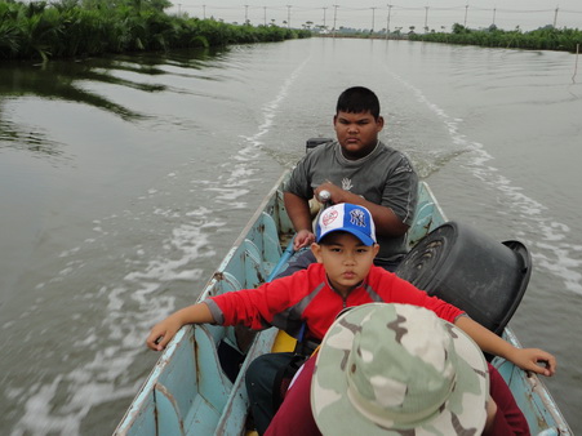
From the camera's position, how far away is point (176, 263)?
574cm

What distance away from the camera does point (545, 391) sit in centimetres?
207

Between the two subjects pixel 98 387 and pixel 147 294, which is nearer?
pixel 98 387

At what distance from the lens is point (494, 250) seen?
2779 mm

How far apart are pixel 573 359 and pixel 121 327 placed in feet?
12.7

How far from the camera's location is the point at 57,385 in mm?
3861

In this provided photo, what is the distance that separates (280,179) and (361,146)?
7.03 ft

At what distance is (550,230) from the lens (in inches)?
267

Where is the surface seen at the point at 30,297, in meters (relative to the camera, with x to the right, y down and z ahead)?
(-2.41, 0.73, 4.89)

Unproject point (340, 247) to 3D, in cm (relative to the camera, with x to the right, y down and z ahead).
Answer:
(21, 13, 223)

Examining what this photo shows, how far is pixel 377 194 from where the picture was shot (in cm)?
349

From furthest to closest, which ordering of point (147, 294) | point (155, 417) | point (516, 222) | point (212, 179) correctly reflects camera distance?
point (212, 179)
point (516, 222)
point (147, 294)
point (155, 417)

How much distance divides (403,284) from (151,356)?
2.61 m

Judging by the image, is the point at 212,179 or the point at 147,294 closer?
the point at 147,294

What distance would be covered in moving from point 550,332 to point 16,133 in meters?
9.94

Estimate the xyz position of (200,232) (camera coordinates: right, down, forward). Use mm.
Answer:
(-1143, 188, 6600)

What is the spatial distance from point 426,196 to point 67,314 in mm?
3599

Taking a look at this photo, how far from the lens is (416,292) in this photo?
7.77ft

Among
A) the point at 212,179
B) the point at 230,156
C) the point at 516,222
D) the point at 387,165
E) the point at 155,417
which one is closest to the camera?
the point at 155,417

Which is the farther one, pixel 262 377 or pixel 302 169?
pixel 302 169

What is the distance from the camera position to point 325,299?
2.36 metres

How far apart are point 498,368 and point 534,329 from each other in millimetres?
2412

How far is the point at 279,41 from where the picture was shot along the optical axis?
71.1 metres
